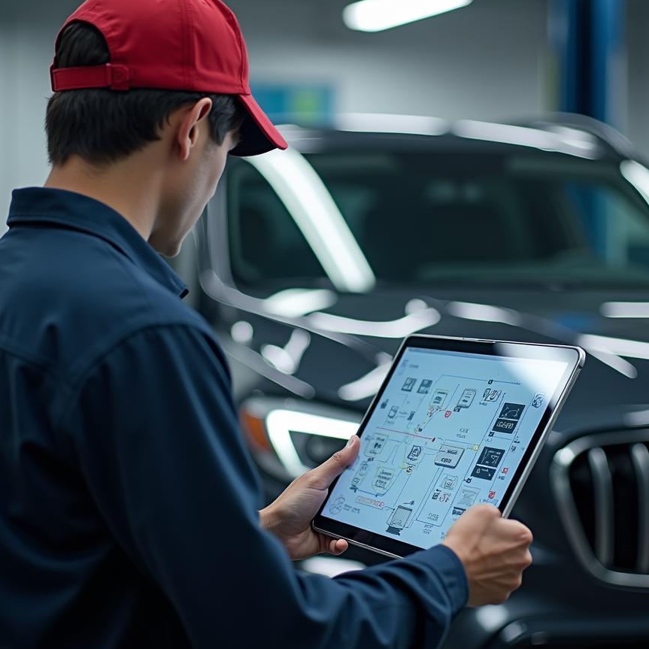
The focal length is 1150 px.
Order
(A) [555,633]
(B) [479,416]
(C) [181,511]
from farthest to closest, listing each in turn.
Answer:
(A) [555,633], (B) [479,416], (C) [181,511]

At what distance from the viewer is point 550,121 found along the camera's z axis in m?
4.23

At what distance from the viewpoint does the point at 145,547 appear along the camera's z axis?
1025 mm

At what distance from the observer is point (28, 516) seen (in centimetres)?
108

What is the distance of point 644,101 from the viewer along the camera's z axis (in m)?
13.4

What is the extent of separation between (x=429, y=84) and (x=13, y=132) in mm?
4615

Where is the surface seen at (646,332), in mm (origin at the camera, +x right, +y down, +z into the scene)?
(771, 20, 2752)

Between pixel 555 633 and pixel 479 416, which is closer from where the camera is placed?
pixel 479 416

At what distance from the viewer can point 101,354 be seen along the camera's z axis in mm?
1020

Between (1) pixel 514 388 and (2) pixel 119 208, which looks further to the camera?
(1) pixel 514 388

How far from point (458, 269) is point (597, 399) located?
4.15 ft

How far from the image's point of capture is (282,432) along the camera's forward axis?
260cm

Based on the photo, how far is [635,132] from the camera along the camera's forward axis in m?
13.7

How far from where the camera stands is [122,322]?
1.03 m

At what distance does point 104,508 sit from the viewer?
3.43 ft

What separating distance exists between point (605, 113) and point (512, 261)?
3833 mm

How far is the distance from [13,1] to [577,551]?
10470 millimetres

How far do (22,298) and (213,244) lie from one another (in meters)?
2.41

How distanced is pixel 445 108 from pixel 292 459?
36.4 feet

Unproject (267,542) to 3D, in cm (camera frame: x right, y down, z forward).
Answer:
(-5, 20, 105)

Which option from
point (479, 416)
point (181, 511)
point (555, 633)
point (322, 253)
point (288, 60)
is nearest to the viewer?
point (181, 511)

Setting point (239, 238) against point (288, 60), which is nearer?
point (239, 238)

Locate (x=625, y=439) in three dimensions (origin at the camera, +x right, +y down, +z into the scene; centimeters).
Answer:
(62, 24, 235)
